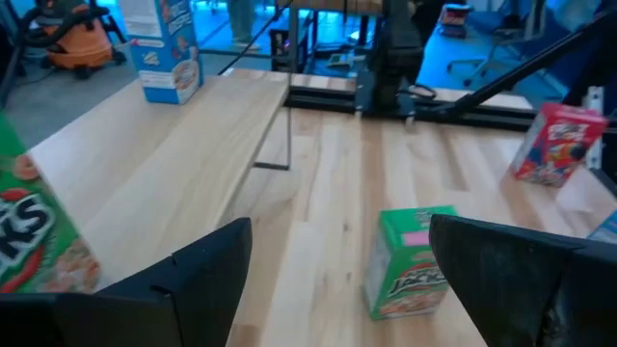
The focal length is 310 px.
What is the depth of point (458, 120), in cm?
66.0
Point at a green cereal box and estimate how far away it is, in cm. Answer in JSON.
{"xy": [406, 284], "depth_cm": 28.7}
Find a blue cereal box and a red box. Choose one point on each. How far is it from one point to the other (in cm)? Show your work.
Blue cereal box: pixel (157, 18), depth ≈ 30.1 cm
Red box: pixel (569, 126), depth ≈ 45.1 cm
Gap across the image ≈ 53.3 cm
Depth gap = 45.1 - 30.1 = 15.0 cm
Straight-line distance = sqrt(gap across the image^2 + depth gap^2) = sqrt(53.3^2 + 15.0^2) = 55.4 cm
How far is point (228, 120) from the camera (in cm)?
33.3
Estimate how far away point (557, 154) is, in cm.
47.8
